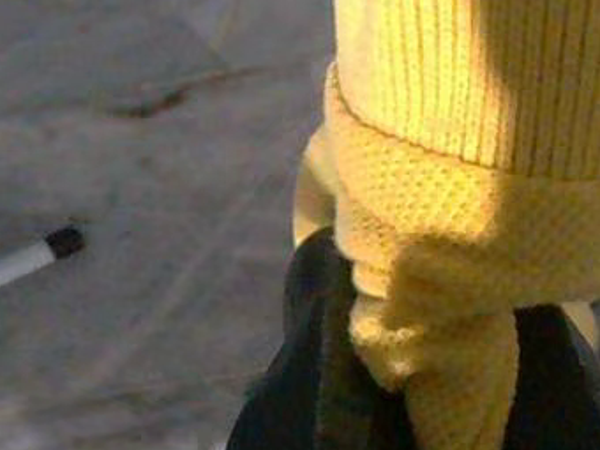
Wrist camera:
range to the surface at (517, 180) ... 5.6 cm
the surface at (247, 228) to the surface at (212, 332) straight line ... 10.3 cm
depth difference (the surface at (247, 228) farther than the surface at (397, 348)) ... 63.0 cm
the surface at (140, 140) observed depth ... 74.8 cm
estimated depth of the surface at (4, 265) ... 68.1 cm
the surface at (212, 332) z-depth ... 66.9 cm
3D distance between the surface at (4, 265) and the surface at (397, 348) ... 68.1 cm
viewer distance to the surface at (149, 52) ... 78.0 cm
